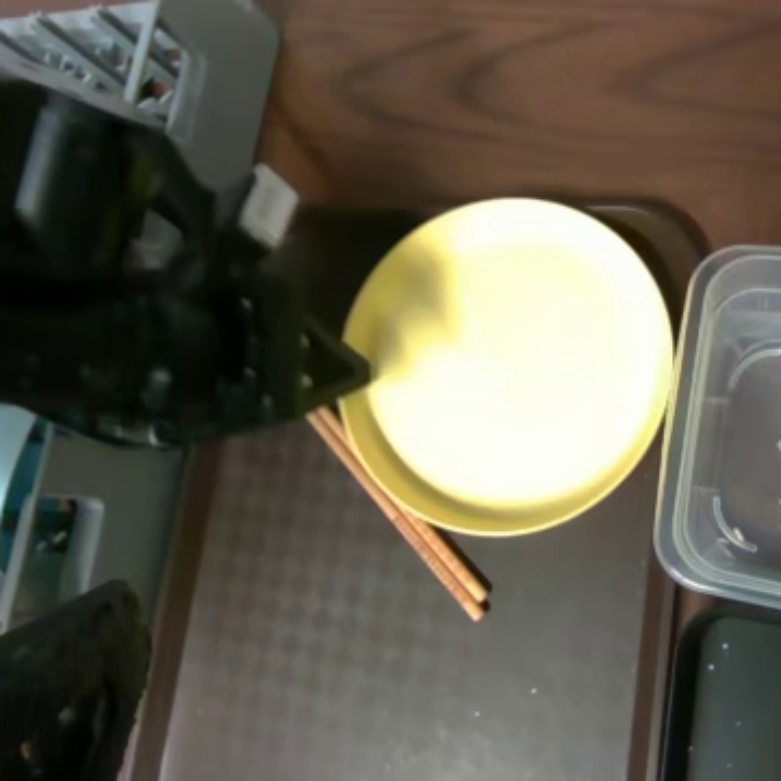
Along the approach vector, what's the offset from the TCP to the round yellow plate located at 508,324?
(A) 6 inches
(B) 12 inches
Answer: (B) 12 inches
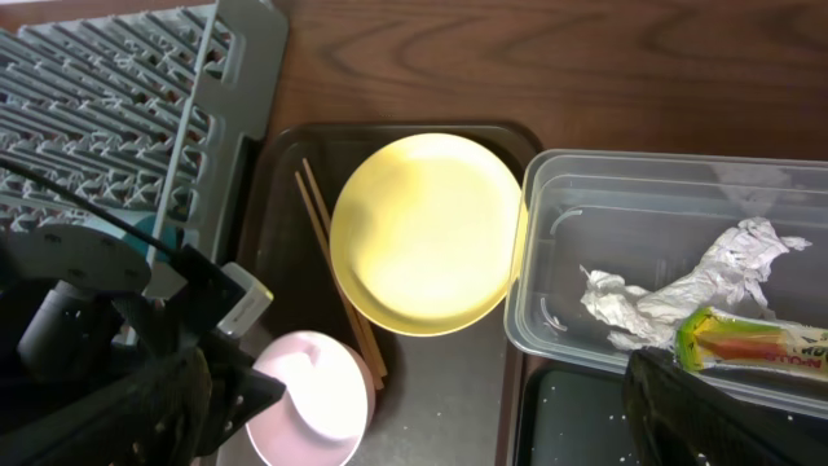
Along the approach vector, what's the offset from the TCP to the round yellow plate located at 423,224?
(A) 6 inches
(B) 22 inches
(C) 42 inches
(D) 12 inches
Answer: (D) 12 inches
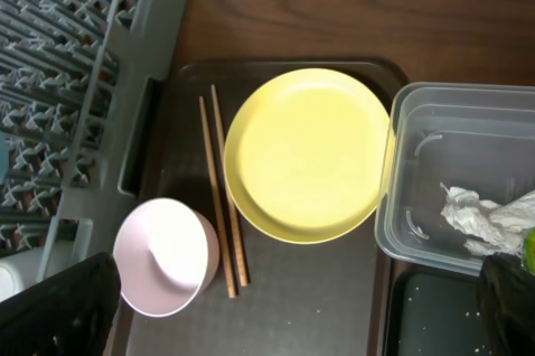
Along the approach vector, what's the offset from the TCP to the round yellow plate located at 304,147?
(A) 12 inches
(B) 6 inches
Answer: (A) 12 inches
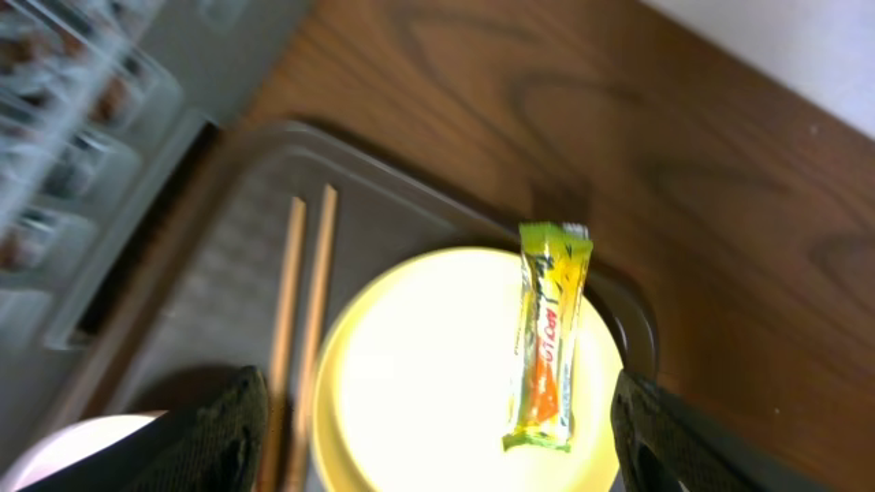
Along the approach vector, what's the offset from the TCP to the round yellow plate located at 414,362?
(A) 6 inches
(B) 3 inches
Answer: (A) 6 inches
